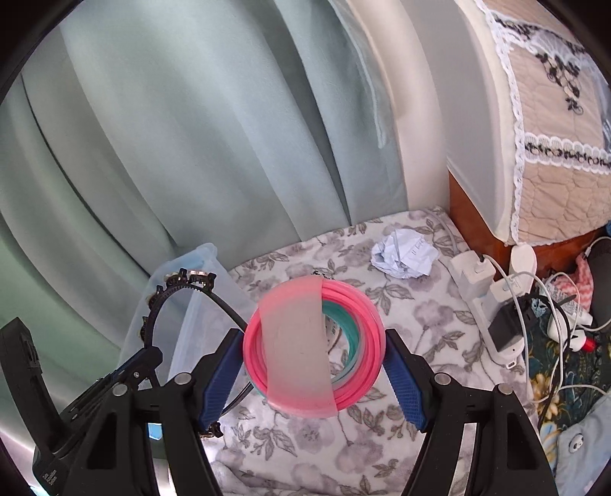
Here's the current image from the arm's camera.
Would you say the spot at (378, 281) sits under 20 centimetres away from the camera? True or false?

False.

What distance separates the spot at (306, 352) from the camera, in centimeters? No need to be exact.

9 centimetres.

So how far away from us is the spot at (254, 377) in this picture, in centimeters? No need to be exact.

10 centimetres.

